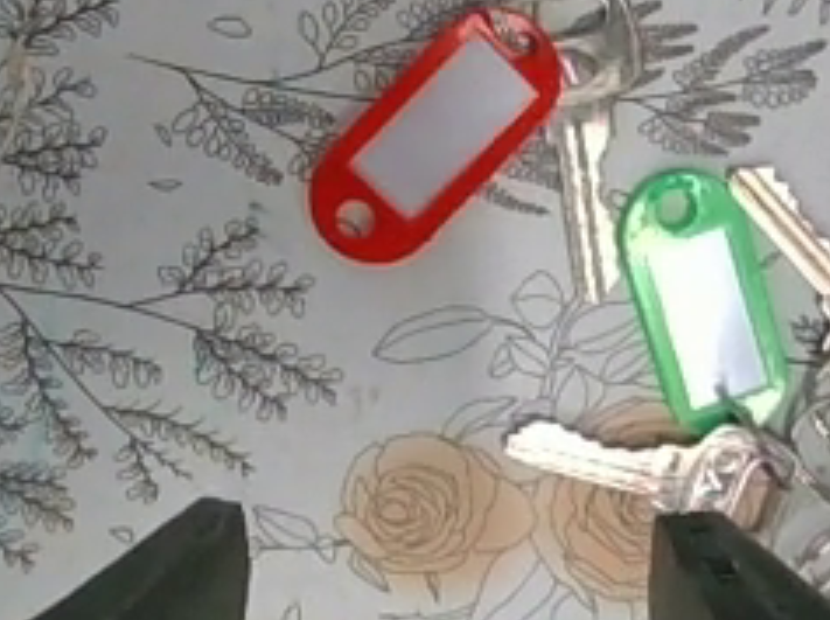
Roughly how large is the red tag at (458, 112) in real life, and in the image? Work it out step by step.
True size ~ 4.8 cm
Edges: (333, 246), (537, 29)
Size in the image = sqrt((537 - 333)**2 + (246 - 29)**2) = 298 px
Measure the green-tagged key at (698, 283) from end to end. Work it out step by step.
True size ~ 4.4 cm
Edges: (667, 174), (736, 417)
Size in the image = sqrt((736 - 667)**2 + (417 - 174)**2) = 253 px
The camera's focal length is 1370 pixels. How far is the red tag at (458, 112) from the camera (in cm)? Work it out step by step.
Distance from the camera = focal length * true size / size in the image = 1370 * 4.8 / 298 = 22.1 cm
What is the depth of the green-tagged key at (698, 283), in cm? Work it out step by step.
Distance from the camera = focal length * true size / size in the image = 1370 * 4.4 / 253 = 23.8 cm
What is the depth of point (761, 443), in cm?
24.3
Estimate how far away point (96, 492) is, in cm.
23.0
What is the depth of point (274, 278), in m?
0.226
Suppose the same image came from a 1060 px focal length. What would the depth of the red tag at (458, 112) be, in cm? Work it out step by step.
Distance from the camera = focal length * true size / size in the image = 1060 * 4.8 / 298 = 17.1 cm
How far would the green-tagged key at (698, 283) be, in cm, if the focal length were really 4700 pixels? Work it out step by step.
Distance from the camera = focal length * true size / size in the image = 4700 * 4.4 / 253 = 81.7 cm
